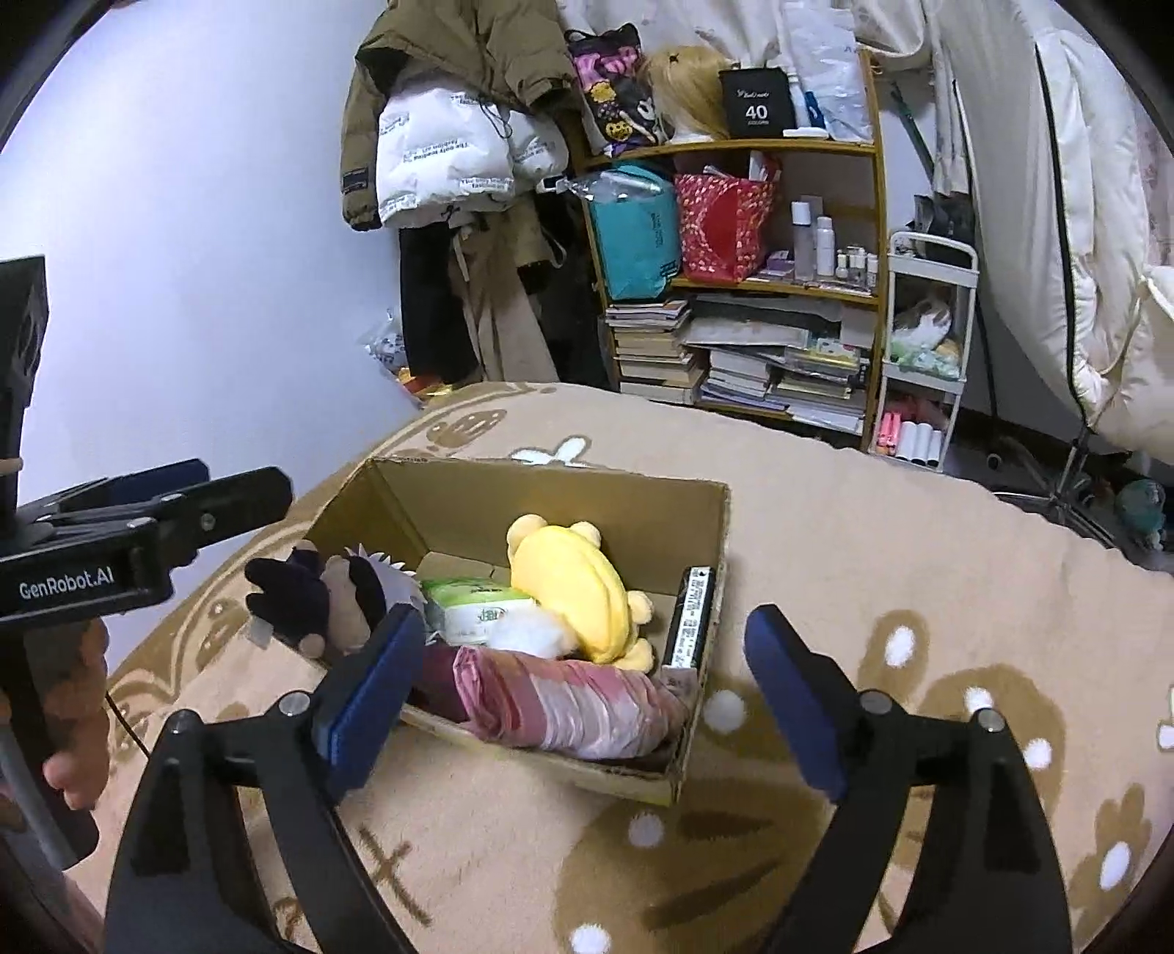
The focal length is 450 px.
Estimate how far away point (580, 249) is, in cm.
111.8
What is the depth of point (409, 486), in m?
0.303
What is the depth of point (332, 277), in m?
1.016
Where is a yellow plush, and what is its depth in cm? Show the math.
Pixel: (556, 564)
Edge pixels: (516, 520), (651, 650)
Size in the image = sqrt((651 - 516)^2 + (650 - 520)^2) = 187 px
Real size: about 11.1 cm
Depth = focal length * real size / size in the image = 450 * 11.1 / 187 = 26.7 cm
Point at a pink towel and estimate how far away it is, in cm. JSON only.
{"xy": [585, 710], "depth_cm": 15.7}
